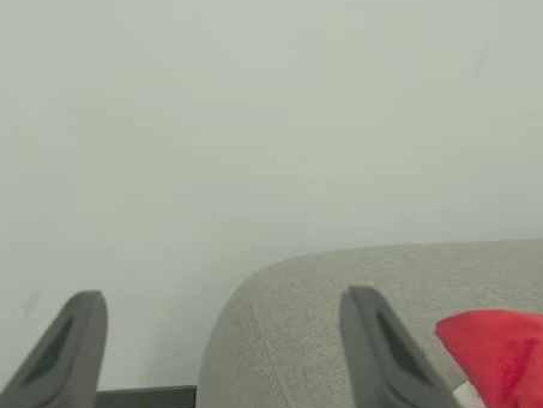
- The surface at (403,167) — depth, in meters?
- roughly 0.753 meters
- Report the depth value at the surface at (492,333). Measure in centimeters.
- roughly 29.5 centimeters
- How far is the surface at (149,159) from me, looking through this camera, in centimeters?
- roughly 68.9 centimeters
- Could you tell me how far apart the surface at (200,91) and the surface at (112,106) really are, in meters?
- roughly 0.097 meters
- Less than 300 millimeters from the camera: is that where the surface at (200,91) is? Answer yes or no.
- no
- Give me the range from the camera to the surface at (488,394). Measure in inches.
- roughly 11.2 inches
